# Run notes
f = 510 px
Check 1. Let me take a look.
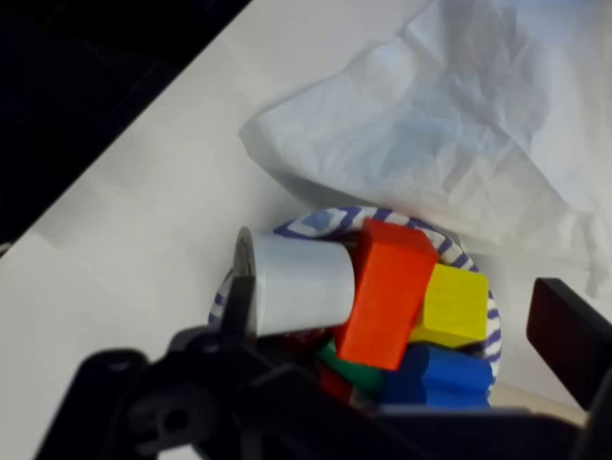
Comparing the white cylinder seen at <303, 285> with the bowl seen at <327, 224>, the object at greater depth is the bowl.
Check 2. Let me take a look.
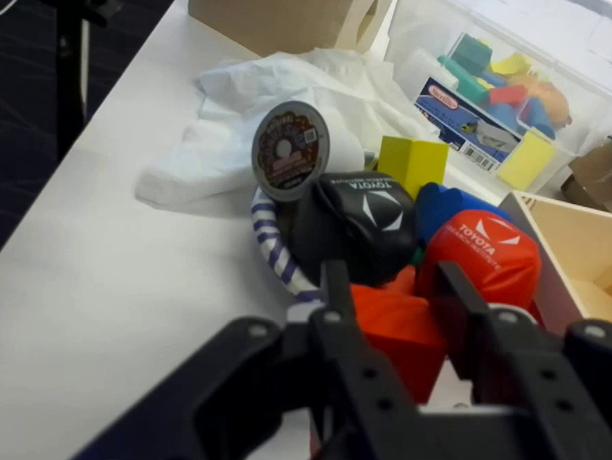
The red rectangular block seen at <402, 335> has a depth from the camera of 146 mm.
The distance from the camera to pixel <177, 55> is 408 mm.
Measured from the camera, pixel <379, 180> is 232 mm away.
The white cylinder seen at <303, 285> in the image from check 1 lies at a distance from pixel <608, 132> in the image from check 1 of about 158 mm.
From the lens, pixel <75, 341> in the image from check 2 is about 215 mm away.
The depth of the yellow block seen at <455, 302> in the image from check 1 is 225 mm.
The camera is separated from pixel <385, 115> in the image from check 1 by 259 mm.
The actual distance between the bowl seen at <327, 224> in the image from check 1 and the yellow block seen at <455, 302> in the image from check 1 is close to 66 mm.
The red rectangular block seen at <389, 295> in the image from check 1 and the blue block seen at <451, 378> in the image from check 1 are 49 mm apart.
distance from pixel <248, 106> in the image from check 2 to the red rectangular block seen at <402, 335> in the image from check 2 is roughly 250 mm
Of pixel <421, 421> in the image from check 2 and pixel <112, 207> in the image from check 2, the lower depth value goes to pixel <421, 421> in the image from check 2.
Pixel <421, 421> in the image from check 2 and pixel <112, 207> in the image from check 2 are 232 mm apart.
